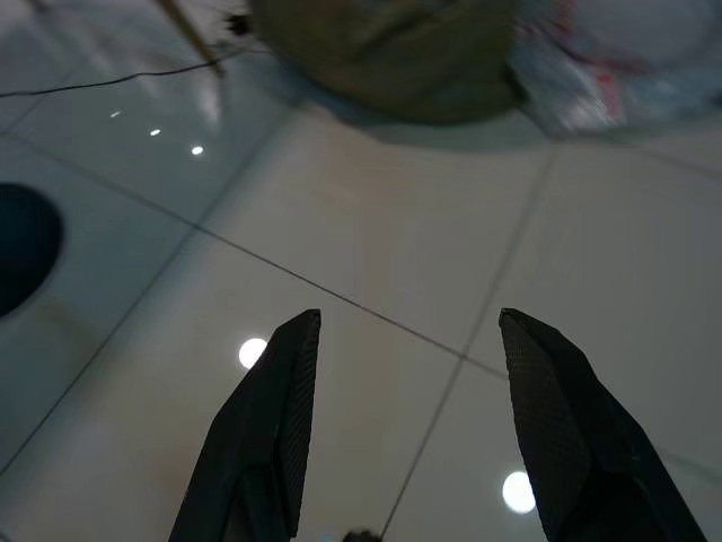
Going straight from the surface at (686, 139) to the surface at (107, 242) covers 119.1 cm.
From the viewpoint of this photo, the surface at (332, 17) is 83.2 cm away.
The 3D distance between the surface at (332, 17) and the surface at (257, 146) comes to 30.8 cm.
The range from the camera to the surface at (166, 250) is 90.1 cm.
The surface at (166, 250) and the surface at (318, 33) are 51.3 cm apart.
